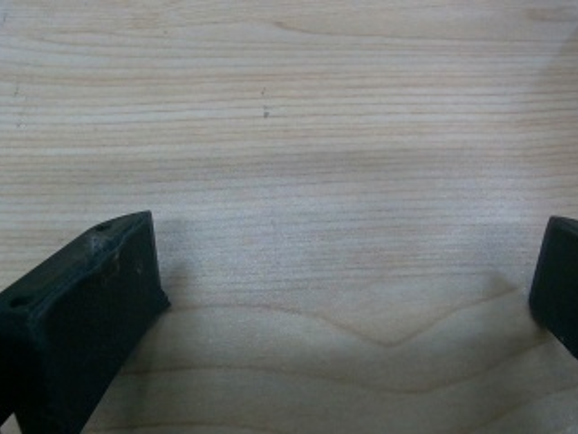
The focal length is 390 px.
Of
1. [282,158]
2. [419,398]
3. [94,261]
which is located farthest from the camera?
[282,158]

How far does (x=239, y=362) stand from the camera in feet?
0.32

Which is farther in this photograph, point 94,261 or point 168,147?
point 168,147

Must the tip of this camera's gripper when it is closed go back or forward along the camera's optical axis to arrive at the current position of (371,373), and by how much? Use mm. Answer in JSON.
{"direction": "back", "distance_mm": 18}

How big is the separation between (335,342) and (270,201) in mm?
43

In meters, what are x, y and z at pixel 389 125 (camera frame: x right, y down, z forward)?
(0.032, -0.029, 0.123)

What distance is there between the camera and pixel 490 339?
0.10m

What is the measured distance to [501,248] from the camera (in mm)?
106

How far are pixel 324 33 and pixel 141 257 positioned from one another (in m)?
0.10

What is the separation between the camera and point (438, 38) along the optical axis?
5.42 inches

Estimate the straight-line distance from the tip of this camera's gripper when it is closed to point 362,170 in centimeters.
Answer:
2.3

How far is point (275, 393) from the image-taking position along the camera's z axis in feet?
0.31

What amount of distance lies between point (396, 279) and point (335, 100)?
0.06 metres

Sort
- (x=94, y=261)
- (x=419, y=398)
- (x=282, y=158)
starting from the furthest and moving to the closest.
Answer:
(x=282, y=158)
(x=419, y=398)
(x=94, y=261)

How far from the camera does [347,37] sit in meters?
0.14

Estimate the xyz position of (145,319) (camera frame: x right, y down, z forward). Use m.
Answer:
(-0.030, 0.021, 0.083)

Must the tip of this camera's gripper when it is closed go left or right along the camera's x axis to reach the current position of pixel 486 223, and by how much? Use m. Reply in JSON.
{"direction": "right", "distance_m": 0.041}

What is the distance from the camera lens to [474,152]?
119mm

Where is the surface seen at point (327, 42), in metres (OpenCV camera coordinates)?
(0.014, -0.061, 0.137)

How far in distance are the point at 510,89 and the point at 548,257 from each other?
7.3 cm

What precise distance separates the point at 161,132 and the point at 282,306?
2.59 inches

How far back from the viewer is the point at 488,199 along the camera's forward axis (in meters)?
0.11

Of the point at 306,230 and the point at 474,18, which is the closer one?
the point at 306,230

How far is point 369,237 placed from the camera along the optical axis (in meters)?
0.11

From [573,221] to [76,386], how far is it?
0.10m

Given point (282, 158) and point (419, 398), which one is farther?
point (282, 158)

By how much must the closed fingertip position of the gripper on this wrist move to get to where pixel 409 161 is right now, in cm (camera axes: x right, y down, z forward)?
(2.1, -2.4, 0.5)
